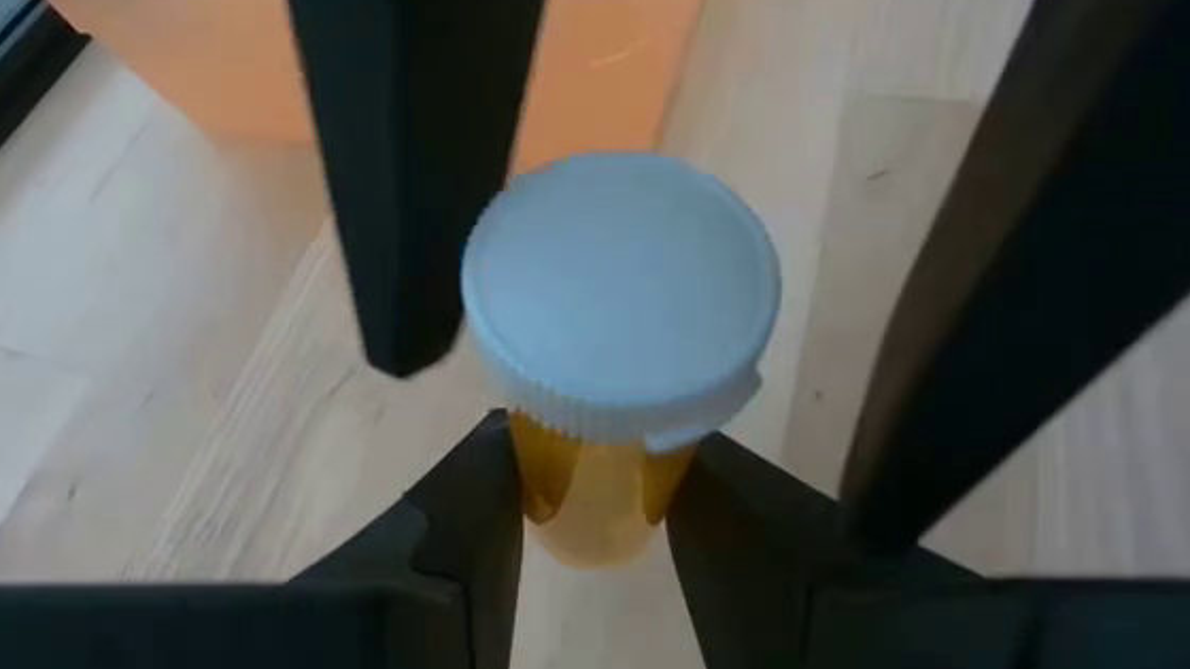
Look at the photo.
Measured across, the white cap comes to 25 millimeters.
